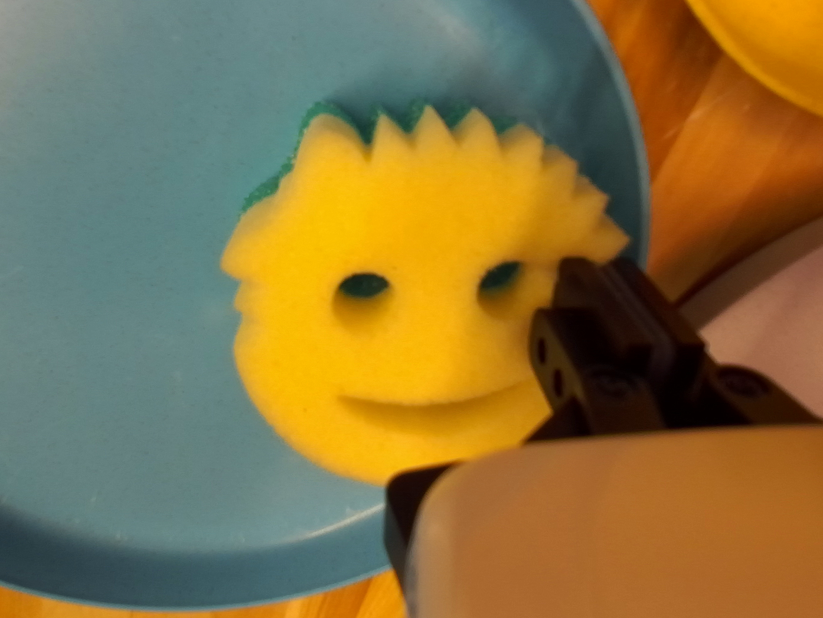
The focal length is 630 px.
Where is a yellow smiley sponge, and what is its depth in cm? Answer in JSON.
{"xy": [408, 233], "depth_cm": 14.4}
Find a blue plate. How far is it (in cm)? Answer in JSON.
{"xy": [30, 142], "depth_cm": 15.9}
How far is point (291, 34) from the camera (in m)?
0.153
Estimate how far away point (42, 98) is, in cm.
15.3
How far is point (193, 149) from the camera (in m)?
0.165
